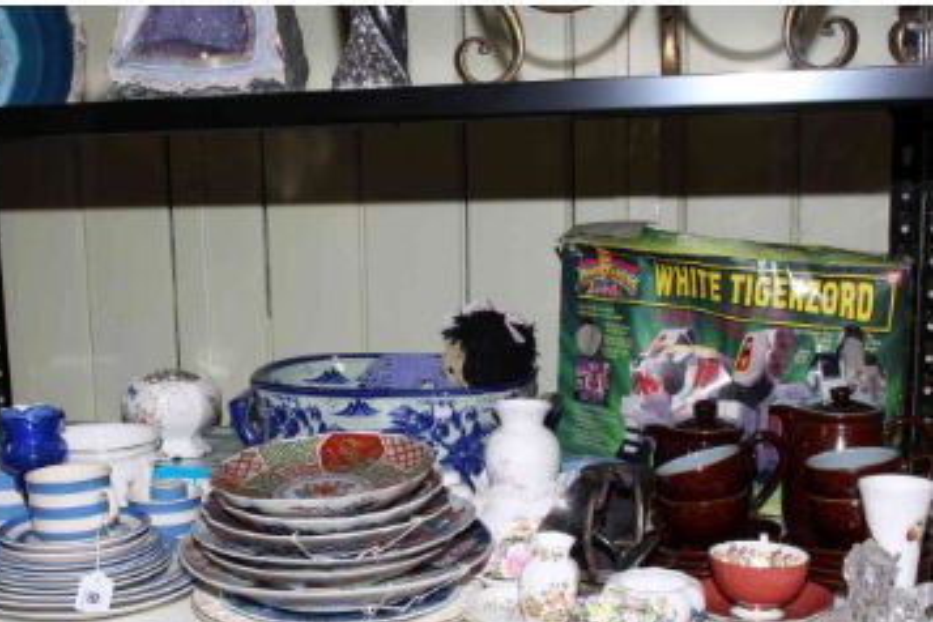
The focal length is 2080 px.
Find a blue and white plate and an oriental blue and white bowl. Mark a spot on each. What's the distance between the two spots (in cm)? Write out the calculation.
Blue and white plate: at (341, 557), depth ≈ 200.5 cm
Oriental blue and white bowl: at (372, 403), depth ≈ 219.2 cm
Offset across the image ≈ 15.3 cm
Depth offset = 219.2 − 200.5 = 18.7 cm
Straight-line distance = √(offset across the image² + depth offset²) = √(15.3² + 18.7²) = 24.2 cm
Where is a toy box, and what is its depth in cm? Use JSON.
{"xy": [717, 330], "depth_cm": 213.2}
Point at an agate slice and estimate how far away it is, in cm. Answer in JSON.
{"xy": [205, 50], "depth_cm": 214.7}
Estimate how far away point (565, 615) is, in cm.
196.9
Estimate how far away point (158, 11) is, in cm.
217.0
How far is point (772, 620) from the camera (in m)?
1.99
